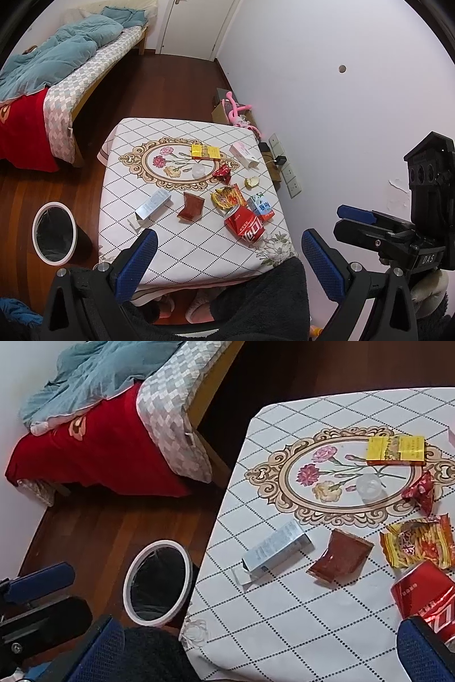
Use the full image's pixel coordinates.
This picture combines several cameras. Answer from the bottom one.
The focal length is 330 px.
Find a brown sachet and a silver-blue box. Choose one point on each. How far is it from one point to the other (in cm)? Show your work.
Brown sachet: at (337, 559), depth ≈ 44.3 cm
Silver-blue box: at (276, 551), depth ≈ 48.4 cm
Gap across the image ≈ 8.3 cm
Depth gap = 48.4 − 44.3 = 4.1 cm
Straight-line distance = √(gap across the image² + depth gap²) = √(8.3² + 4.1²) = 9.3 cm
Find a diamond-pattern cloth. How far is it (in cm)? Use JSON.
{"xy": [316, 641], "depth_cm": 42.4}
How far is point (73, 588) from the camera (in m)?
1.431
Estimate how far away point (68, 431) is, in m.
1.184
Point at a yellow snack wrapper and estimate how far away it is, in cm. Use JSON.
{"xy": [419, 543], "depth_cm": 41.2}
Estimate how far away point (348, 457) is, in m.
0.552
